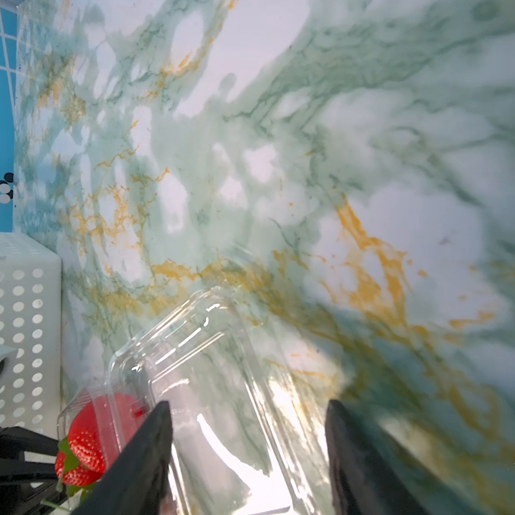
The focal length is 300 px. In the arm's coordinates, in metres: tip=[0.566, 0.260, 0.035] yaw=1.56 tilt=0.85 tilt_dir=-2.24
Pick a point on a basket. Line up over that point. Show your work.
Basket: pixel (5, 288)
Going straight down, the gripper lands at: (277, 396)
Gap right in the image ≈ -0.278 m
Gap up in the image ≈ 0.017 m
Image right, in the arm's axes = (cos(yaw), sin(yaw)) = (cos(1.56), sin(1.56)) = (0.011, 1.000)
Image up, in the arm's axes = (-sin(yaw), cos(yaw)) = (-1.000, 0.011)
Move = gap right · image right + gap up · image up = -0.278 · (0.011, 1.000) + 0.017 · (-1.000, 0.011) = (-0.020, -0.278) m
Target = tip + move = (0.566, 0.260) + (-0.020, -0.278) = (0.546, -0.018) m
Distance to move = √((-0.020)² + (-0.278)²) = 0.279 m
Lined up to begin with (within 0.02 m)? 0.279 ≥ 0.02, so no
